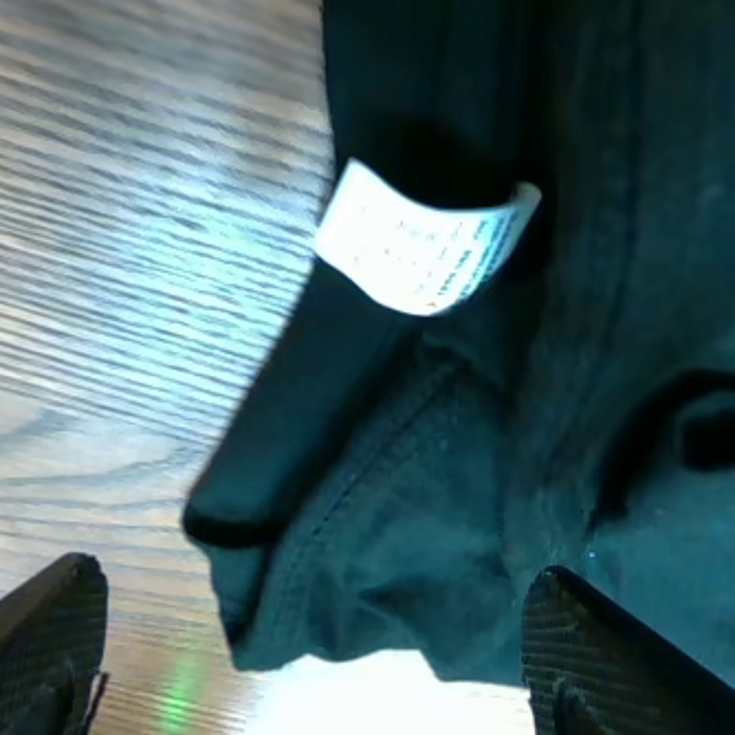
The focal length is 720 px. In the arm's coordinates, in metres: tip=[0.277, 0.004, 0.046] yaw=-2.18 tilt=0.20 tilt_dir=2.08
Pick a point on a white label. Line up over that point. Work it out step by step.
White label: at (417, 251)
Going straight down, the gripper lands at: (339, 353)
Error right in the image ≈ 0.012 m
Error up in the image ≈ 0.030 m
Image right, in the arm's axes = (cos(yaw), sin(yaw)) = (cos(-2.18), sin(-2.18)) = (-0.572, -0.820)
Image up, in the arm's axes = (-sin(yaw), cos(yaw)) = (0.820, -0.572)
Move = error right × image right + error up × image up = 0.012 × (-0.572, -0.820) + 0.030 × (0.820, -0.572) = (0.018, -0.027) m
New position = tip + move = (0.277, 0.004) + (0.018, -0.027) = (0.295, -0.023) m
Distance to move = √(0.018² + (-0.027)²) = 0.032 m
Already lined up (within 0.02 m)? 0.032 ≥ 0.02, so no
